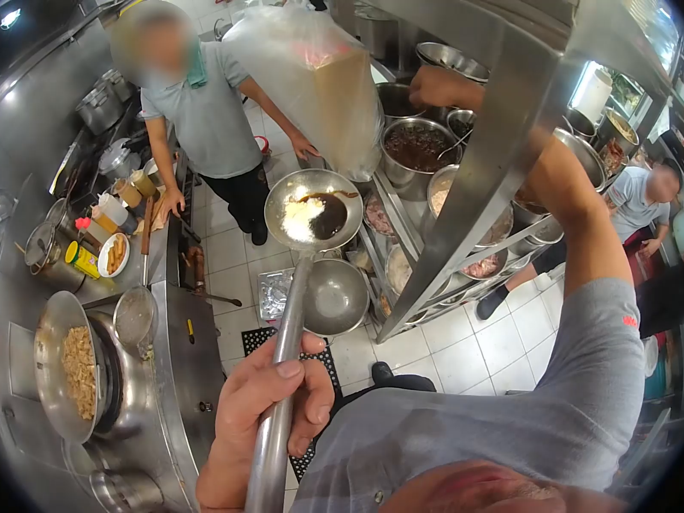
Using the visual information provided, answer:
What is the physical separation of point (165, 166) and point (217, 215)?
0.98 meters

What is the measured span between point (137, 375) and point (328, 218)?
91.1 centimetres

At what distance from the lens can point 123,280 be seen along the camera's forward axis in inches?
30.56

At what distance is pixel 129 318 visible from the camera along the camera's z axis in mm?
719

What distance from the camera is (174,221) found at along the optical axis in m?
0.91

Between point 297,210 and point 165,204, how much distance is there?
0.85 meters

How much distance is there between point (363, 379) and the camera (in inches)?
52.88

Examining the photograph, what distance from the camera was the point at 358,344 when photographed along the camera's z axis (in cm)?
140.3

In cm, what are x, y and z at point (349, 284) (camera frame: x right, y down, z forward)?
(3.3, 11.9, 110.4)

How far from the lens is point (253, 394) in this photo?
0.490 ft

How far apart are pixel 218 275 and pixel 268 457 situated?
1642mm

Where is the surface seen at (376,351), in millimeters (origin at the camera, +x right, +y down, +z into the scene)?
(191, 529, 1392)

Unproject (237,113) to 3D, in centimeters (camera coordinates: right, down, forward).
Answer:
(-39.7, -53.6, 83.3)

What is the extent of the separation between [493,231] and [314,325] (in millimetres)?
814

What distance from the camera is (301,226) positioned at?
0.37 metres

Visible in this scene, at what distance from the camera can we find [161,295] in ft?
2.46

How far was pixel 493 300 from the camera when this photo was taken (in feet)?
4.72
